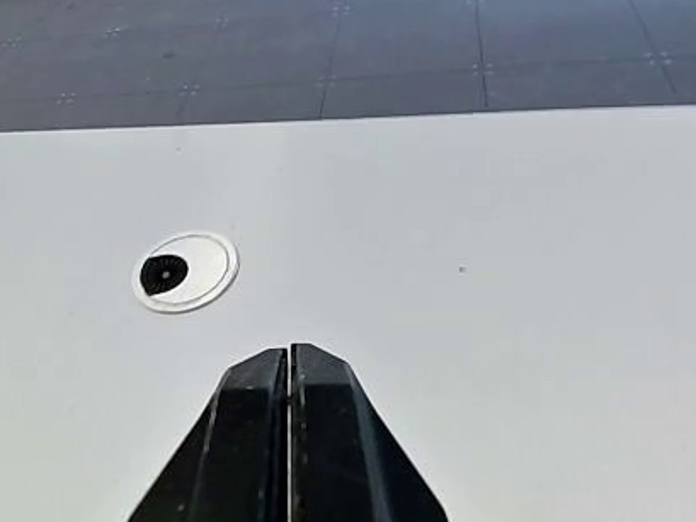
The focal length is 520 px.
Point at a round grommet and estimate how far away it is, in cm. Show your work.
Pixel: (184, 271)
Endpoints: (136, 296), (234, 248)
Span in the image = sqrt((234 - 136)^2 + (296 - 248)^2) = 109 px
True span: about 6.1 cm
Distance = focal length * true span / span in the image = 520 * 6.1 / 109 = 29.1 cm
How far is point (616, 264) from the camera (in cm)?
24.8
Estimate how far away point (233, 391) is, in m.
0.08
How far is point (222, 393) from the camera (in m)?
0.08
